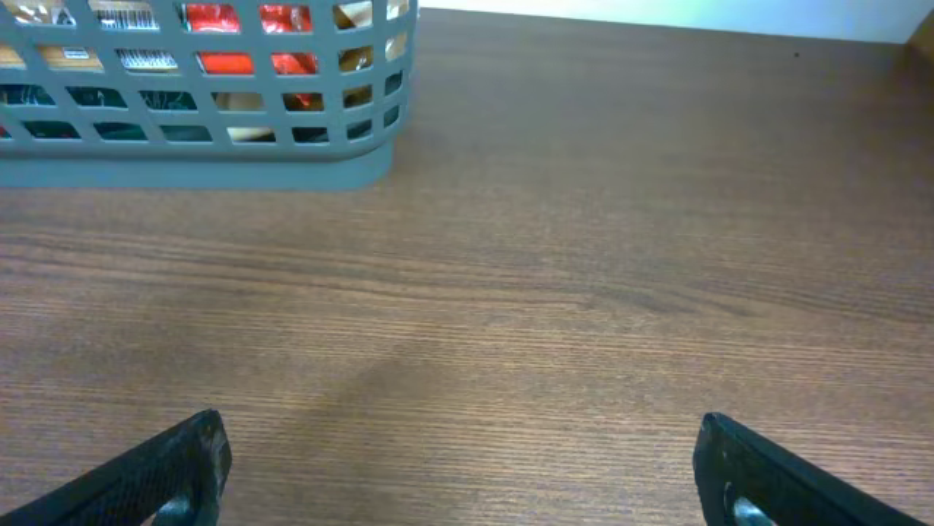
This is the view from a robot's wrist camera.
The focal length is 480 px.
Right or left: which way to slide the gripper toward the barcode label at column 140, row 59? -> Left.
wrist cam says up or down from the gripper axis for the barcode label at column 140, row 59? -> Up.
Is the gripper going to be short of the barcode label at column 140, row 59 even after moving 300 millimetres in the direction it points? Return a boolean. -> False
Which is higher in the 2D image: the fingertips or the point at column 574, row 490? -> The fingertips.
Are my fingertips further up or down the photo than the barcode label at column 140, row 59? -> Down.
